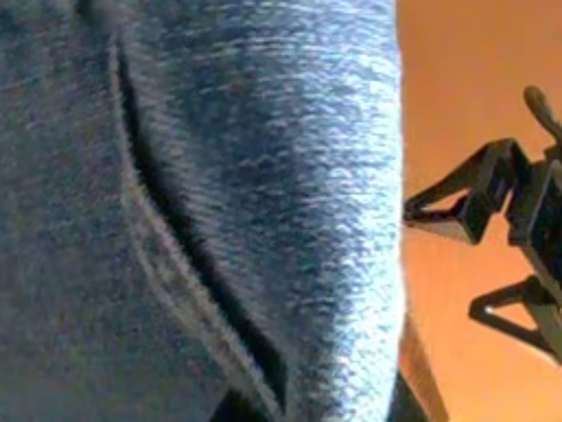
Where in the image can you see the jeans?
(1, 125)

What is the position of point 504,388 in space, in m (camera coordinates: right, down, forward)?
(0.271, 0.214, 0.864)

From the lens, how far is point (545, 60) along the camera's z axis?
711mm

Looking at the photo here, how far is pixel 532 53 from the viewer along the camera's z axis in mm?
715

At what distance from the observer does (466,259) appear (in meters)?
0.836

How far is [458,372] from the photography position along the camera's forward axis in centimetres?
89.1

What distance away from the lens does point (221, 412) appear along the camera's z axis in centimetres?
8.0

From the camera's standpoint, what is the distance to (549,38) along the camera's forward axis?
2.297 ft

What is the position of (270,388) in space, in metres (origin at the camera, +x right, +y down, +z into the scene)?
(-0.001, 0.019, 0.077)

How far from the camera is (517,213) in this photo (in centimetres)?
39.1

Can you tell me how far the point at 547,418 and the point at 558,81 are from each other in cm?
40.5

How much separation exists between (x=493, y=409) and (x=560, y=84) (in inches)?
16.29

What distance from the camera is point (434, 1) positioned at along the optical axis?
757 mm
